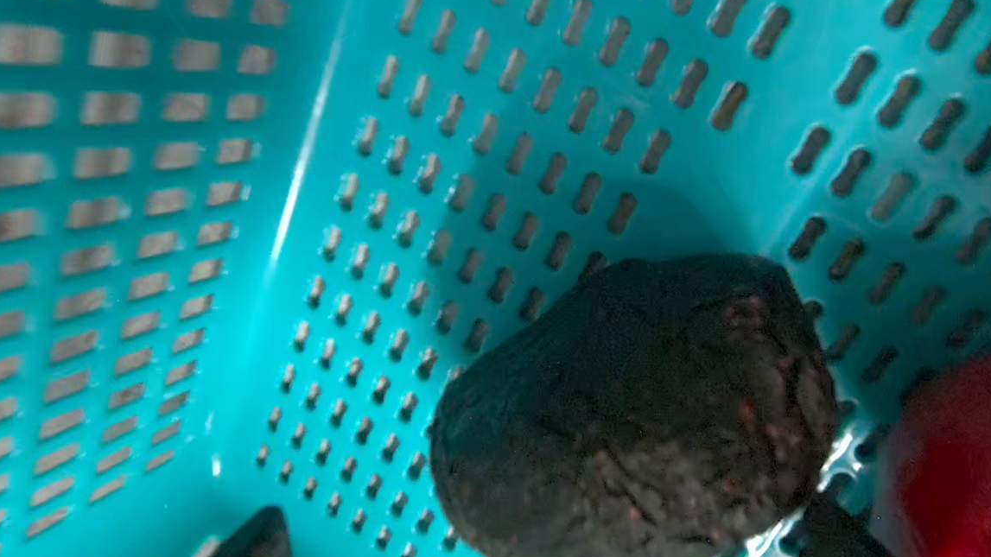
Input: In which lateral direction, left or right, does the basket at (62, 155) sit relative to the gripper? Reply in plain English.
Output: For alignment with the basket at (62, 155), the direction of travel is left.
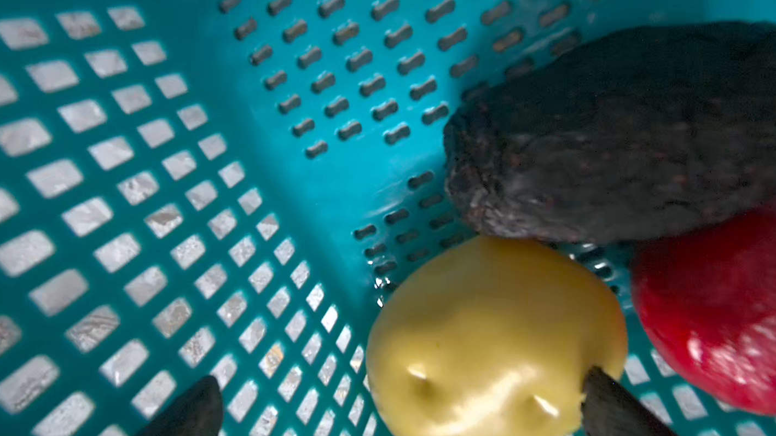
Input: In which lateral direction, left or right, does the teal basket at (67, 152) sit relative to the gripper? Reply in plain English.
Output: For alignment with the teal basket at (67, 152), the direction of travel is left.
